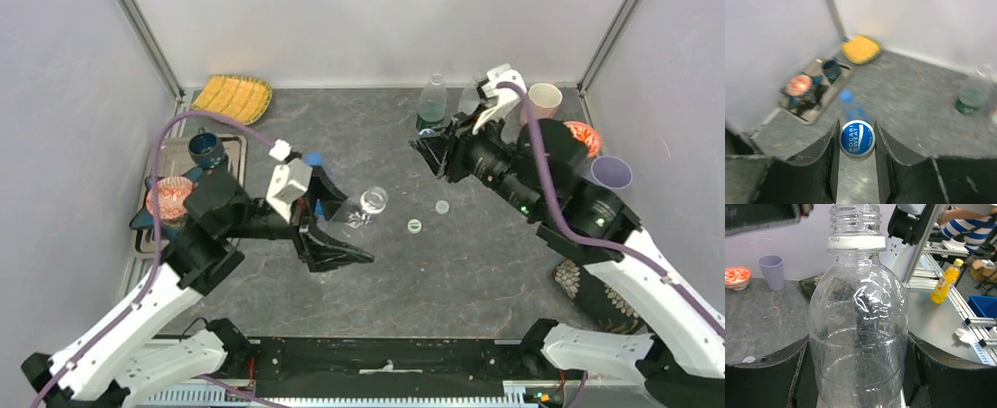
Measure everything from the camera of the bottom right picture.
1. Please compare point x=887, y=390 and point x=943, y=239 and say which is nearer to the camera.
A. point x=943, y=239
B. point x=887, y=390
B
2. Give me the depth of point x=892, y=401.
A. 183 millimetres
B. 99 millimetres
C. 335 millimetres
B
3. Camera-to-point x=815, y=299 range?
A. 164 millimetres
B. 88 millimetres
B
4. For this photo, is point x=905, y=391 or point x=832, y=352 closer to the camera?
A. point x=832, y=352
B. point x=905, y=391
A
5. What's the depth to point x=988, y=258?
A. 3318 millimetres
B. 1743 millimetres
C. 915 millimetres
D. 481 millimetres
A
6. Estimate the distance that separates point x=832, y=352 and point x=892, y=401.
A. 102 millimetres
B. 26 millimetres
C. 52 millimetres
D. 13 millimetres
C
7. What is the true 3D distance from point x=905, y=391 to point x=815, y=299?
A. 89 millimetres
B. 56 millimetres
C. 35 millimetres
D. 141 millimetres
A
